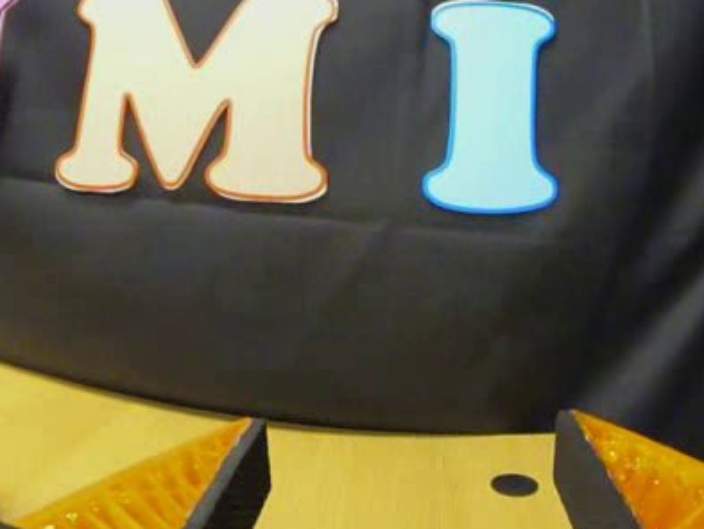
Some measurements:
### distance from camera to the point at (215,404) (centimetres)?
Roughly 74 cm

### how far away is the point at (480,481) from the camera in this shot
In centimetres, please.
Roughly 63 cm

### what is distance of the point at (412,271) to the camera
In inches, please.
Roughly 28 in

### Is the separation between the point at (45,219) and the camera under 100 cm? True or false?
True

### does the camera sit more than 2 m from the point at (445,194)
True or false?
False

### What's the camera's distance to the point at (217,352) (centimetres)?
Roughly 72 cm

